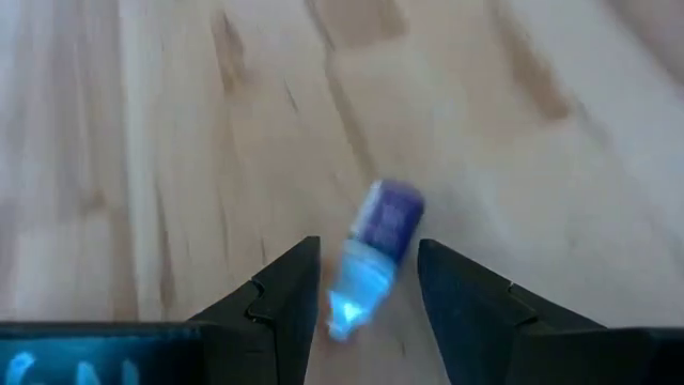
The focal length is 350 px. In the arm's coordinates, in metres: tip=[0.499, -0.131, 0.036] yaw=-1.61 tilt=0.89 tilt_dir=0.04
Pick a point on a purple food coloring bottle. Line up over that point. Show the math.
Purple food coloring bottle: pixel (374, 250)
Going straight down, the gripper lands at: (376, 255)
Error right in the picture: about 0.000 m
Error up in the picture: about 0.000 m
Picture right, in the arm's axes = (cos(yaw), sin(yaw)) = (cos(-1.61), sin(-1.61)) = (-0.039, -0.999)
Picture up, in the arm's axes = (-sin(yaw), cos(yaw)) = (0.999, -0.039)
Move = error right * picture right + error up * picture up = 0.000 * (-0.039, -0.999) + 0.000 * (0.999, -0.039) = (0.000, 0.000) m
Target = tip + move = (0.499, -0.131) + (0.000, 0.000) = (0.499, -0.131) m
Distance to move = sqrt(0.000^2 + 0.000^2) = 0.000 m
Lined up before the move (within 0.02 m)? 0.000 < 0.02, so yes
